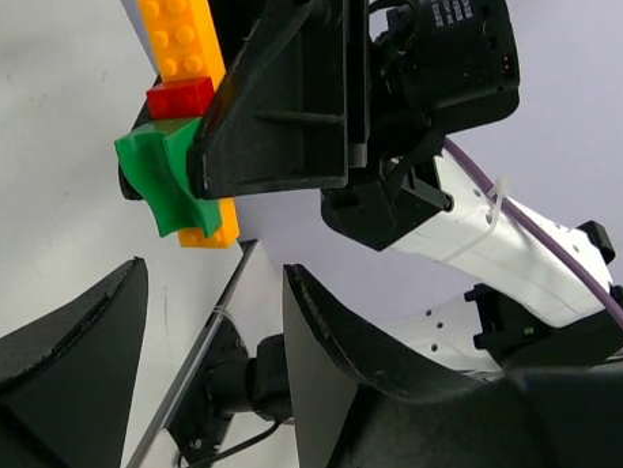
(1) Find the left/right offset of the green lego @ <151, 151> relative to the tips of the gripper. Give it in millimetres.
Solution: 15 millimetres to the left
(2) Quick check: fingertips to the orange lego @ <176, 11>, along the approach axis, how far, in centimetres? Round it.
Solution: about 4 centimetres
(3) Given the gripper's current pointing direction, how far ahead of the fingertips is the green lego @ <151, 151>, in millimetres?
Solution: about 14 millimetres
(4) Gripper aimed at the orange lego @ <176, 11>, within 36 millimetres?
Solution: no
